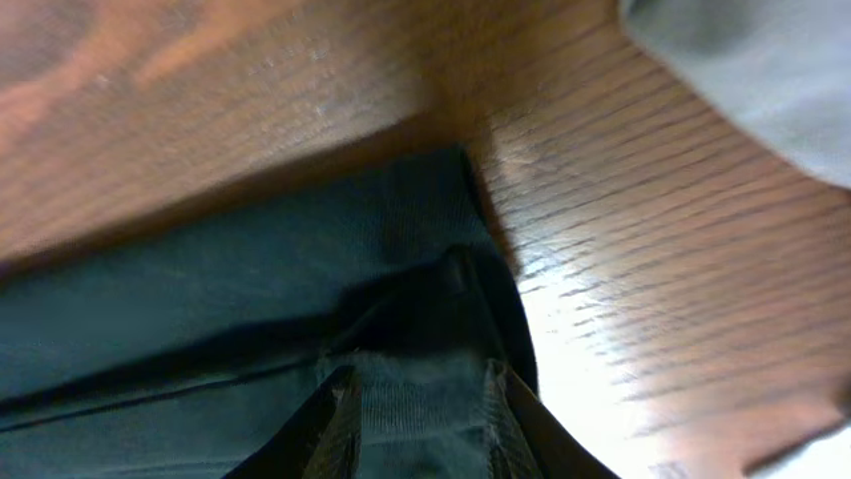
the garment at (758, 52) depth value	7.2 cm
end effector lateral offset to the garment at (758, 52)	right: 5.7 cm
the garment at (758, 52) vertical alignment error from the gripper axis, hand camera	up: 7.0 cm
